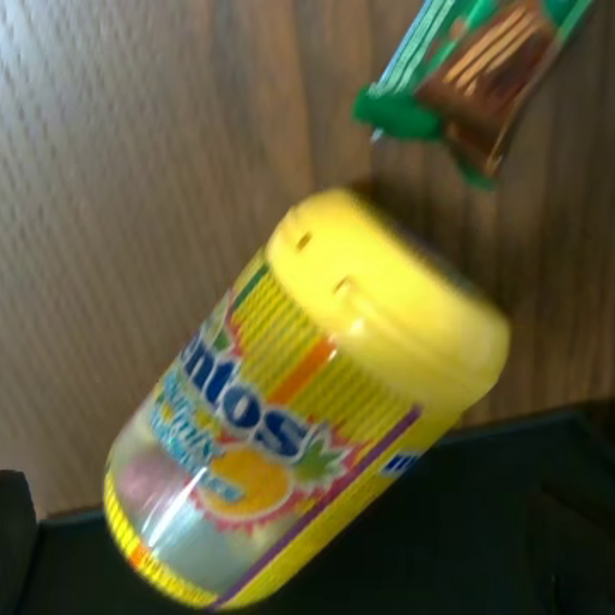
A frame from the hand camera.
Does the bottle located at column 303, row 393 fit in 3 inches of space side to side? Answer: yes
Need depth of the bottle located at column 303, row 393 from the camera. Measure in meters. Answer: approx. 0.104 meters
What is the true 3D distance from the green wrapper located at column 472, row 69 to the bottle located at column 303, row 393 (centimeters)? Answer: approx. 7.4 centimeters
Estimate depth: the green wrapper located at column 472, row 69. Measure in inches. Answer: approx. 4.4 inches
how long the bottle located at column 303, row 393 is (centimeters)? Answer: approx. 9.4 centimeters
